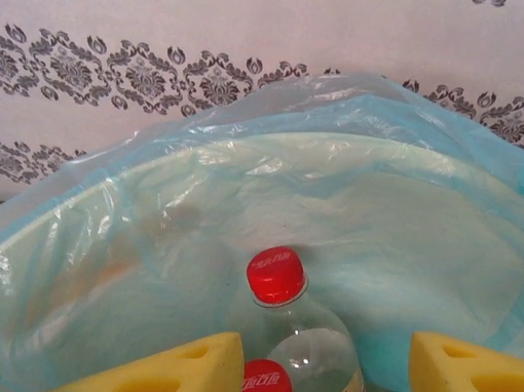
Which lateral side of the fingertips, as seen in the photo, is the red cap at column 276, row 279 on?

left

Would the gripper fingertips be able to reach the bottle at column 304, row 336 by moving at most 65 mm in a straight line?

no

